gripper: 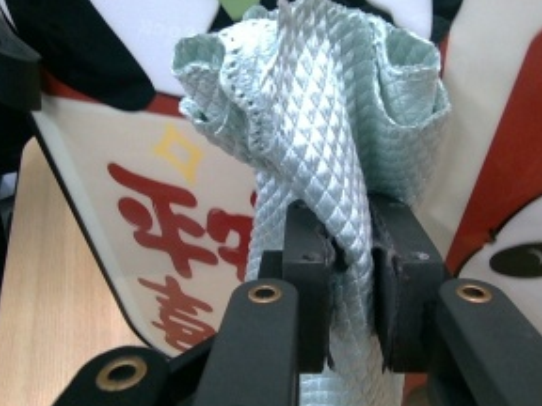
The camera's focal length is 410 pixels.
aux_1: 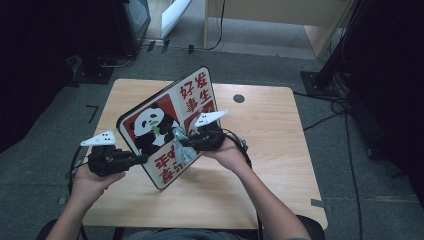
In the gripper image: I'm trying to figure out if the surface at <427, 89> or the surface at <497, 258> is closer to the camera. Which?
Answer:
That's the surface at <427, 89>.
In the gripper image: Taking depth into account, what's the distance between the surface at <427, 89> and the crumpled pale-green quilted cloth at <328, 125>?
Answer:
Straight line: 0.019 m.
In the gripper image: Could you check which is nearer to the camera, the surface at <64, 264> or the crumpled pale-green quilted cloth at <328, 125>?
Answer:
The crumpled pale-green quilted cloth at <328, 125> is nearer.
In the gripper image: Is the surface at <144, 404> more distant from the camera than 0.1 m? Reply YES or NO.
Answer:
NO
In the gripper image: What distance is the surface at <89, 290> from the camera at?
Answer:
I'd say 0.286 m.
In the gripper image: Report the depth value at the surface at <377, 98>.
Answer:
Depth: 0.076 m.
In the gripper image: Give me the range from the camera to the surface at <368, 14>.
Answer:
About 0.069 m.
